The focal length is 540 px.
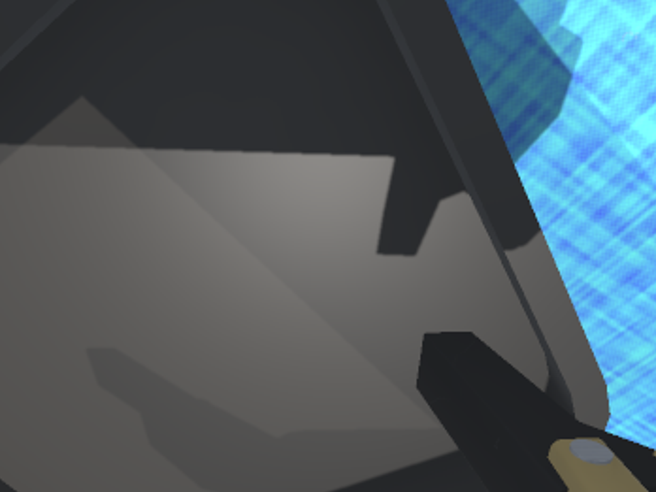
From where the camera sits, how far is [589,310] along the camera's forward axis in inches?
6.49

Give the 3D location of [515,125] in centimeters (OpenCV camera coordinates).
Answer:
(3.9, -2.6, 13.8)

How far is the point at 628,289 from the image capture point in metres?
0.163

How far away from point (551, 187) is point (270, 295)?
0.072 metres

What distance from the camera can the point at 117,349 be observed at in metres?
0.154

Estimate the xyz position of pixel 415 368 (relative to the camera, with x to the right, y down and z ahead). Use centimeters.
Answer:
(2.5, 3.7, 16.6)

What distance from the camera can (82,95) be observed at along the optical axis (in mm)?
119

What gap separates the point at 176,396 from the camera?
16.5 centimetres

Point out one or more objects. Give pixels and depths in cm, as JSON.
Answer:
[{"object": "tray", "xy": [181, 234], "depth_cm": 13.8}]

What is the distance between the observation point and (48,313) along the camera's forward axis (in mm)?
145

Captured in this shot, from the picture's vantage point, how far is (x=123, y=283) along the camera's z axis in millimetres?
143

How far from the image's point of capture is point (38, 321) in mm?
146
